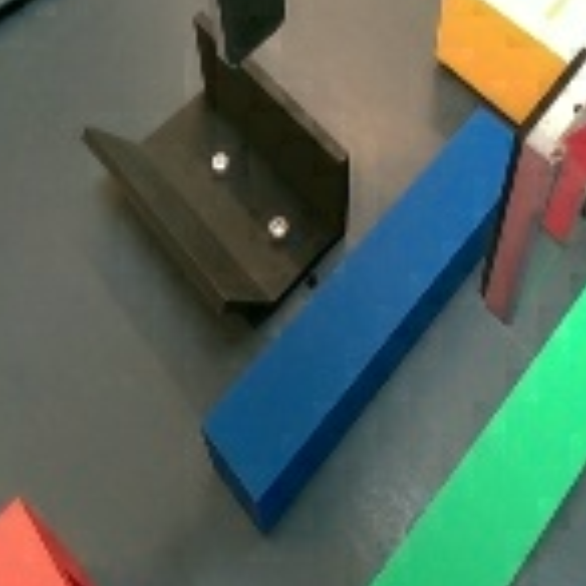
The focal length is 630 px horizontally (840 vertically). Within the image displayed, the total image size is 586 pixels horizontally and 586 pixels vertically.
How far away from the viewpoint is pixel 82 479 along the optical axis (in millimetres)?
304

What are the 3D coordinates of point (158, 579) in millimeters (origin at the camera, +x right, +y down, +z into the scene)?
(-59, 95, 283)

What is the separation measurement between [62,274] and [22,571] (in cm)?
15.8

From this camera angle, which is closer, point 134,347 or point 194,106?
point 134,347

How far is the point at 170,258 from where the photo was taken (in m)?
0.353

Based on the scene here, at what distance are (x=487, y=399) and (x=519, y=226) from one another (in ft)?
0.665

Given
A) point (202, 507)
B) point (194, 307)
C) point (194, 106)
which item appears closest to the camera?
point (202, 507)

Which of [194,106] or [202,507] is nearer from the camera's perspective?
[202,507]

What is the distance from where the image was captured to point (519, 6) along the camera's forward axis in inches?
13.62

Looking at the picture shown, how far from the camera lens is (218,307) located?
298 millimetres

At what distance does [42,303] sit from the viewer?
1.135ft

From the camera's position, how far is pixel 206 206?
35.9cm

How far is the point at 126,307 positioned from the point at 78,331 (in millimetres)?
26

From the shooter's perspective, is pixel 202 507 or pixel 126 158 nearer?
pixel 202 507

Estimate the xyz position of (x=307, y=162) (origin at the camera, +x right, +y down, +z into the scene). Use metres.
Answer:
(0.008, -0.053, 0.336)

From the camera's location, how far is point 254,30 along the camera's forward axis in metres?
0.167

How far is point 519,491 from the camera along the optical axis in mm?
251

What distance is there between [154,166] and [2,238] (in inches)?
3.57

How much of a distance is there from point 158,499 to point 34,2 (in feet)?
0.986

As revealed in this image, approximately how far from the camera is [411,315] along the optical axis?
0.294 m

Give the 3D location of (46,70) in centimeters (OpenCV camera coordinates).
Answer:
(-16.3, -11.1, 42.1)

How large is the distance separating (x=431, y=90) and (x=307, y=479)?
0.691ft

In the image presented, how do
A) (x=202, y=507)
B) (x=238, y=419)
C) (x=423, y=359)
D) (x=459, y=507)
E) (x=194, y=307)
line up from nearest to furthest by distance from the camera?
(x=459, y=507), (x=238, y=419), (x=202, y=507), (x=423, y=359), (x=194, y=307)
